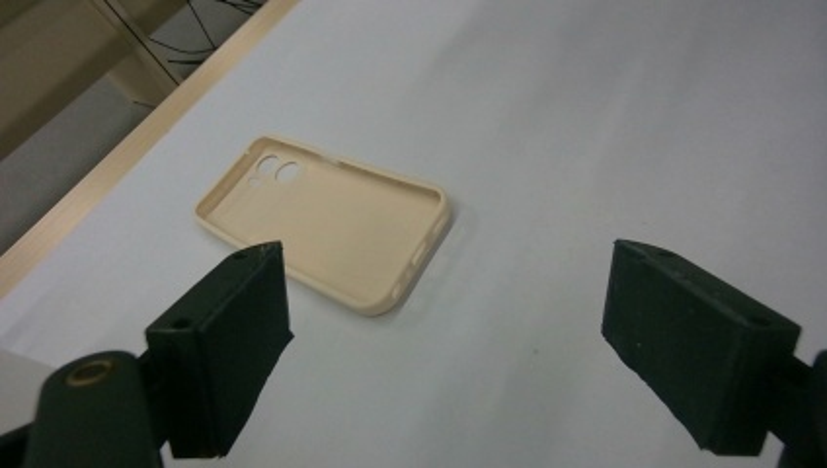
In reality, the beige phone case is 0.08 metres wide.
